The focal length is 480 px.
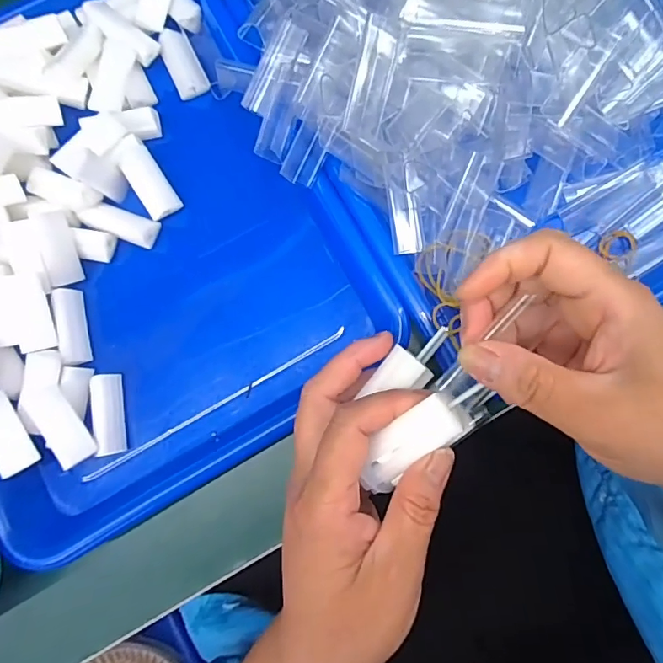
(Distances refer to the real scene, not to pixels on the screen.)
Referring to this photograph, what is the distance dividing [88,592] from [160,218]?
1.220ft

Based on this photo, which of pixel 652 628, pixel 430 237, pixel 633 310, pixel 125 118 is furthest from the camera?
pixel 125 118

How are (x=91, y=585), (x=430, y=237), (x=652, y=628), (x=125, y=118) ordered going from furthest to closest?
(x=91, y=585) > (x=125, y=118) > (x=430, y=237) > (x=652, y=628)

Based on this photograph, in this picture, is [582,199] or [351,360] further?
[582,199]

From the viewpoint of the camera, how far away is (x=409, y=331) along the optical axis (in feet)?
0.887

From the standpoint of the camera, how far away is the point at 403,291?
0.275 m

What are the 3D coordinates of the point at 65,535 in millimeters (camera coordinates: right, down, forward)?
(-143, 109, 292)

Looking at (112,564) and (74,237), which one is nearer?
(74,237)

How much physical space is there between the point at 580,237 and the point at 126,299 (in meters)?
0.297

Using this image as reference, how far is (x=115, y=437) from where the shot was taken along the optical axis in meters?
0.299

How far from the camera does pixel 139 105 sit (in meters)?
0.319

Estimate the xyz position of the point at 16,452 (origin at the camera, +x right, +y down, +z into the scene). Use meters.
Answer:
(-0.171, 0.064, 0.291)

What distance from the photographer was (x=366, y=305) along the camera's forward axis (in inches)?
11.55

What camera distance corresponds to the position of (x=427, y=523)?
0.661ft

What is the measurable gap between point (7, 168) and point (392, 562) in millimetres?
311

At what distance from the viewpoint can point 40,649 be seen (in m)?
0.461

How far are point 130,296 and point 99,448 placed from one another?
96 mm

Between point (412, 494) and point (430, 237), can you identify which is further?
point (430, 237)

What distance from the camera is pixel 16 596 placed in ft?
0.975

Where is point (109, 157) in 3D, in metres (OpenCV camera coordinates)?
(-0.137, -0.110, 0.304)

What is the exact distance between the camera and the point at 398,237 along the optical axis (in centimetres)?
27.4

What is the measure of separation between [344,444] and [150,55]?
11.39 inches
